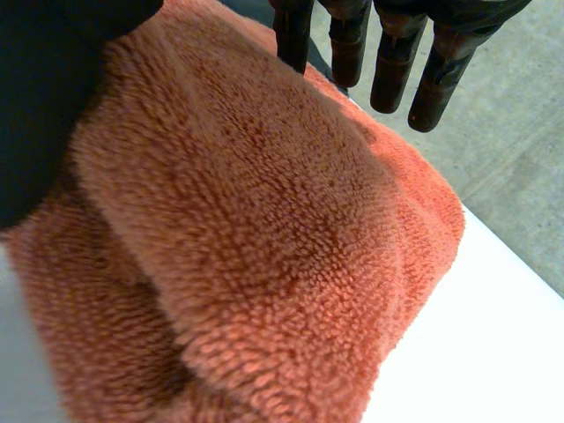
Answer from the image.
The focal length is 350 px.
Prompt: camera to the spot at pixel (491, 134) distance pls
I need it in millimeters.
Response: 586 millimeters

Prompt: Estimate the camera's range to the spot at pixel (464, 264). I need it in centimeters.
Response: 30.2 centimeters

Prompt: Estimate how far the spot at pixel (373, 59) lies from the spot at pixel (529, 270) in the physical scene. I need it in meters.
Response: 0.495 meters

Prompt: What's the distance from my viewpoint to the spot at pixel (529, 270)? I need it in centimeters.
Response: 51.2 centimeters

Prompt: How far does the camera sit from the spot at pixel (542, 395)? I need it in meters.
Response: 0.203 meters

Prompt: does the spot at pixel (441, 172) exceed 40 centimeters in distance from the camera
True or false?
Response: true

